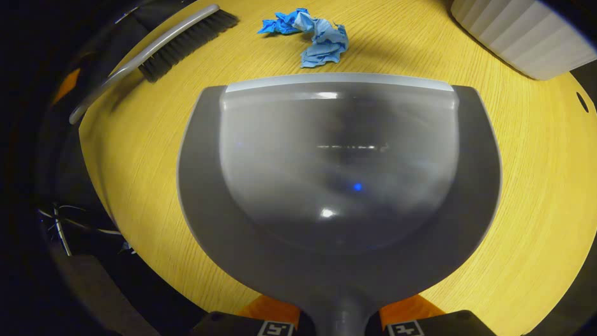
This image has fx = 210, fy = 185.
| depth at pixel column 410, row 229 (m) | 0.132 |
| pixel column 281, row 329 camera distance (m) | 0.058 |
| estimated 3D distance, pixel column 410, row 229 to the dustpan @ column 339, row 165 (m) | 0.076 |
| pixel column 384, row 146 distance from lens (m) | 0.146 |
